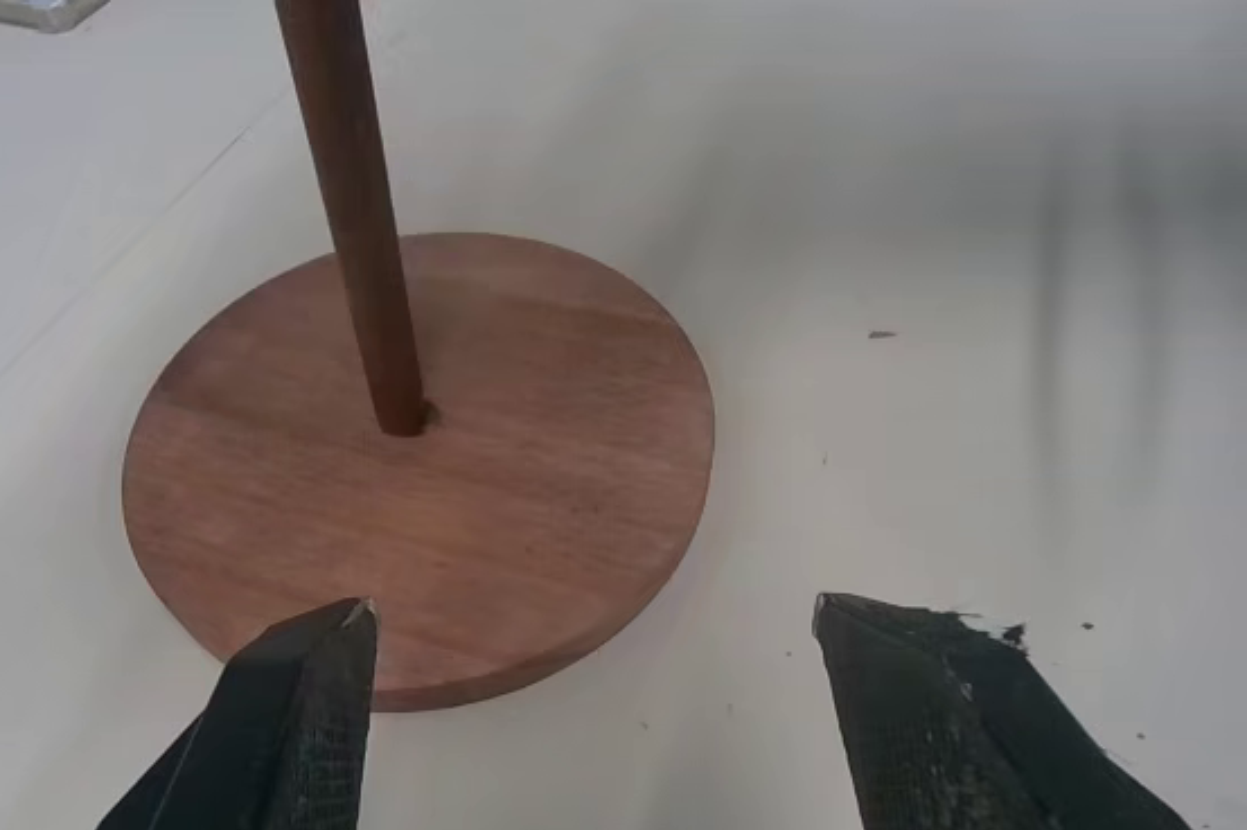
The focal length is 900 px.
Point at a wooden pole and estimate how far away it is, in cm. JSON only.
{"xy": [359, 213], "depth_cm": 16.1}
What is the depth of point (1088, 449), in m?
0.207
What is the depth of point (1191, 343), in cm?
22.3
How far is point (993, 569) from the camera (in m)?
0.192
